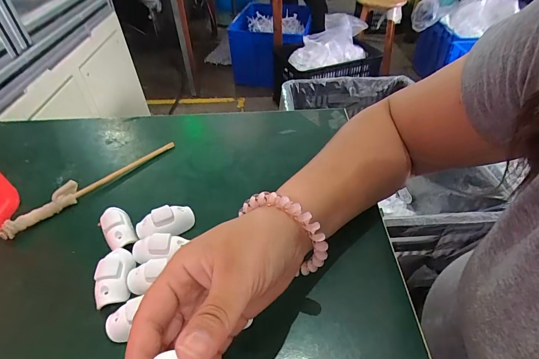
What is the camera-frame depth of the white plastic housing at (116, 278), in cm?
27.0
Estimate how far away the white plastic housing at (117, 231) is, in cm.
30.5
